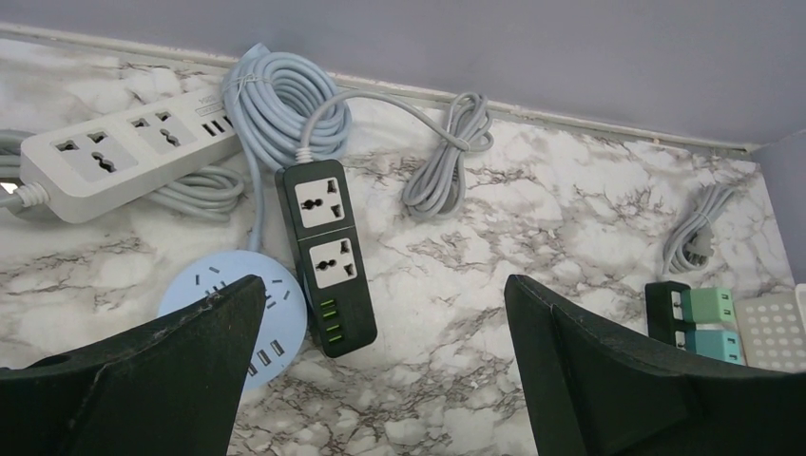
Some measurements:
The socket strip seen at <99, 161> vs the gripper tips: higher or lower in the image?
Higher.
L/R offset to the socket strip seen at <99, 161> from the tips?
Left 19.1 centimetres.
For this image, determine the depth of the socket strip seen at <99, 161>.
26.3 centimetres.
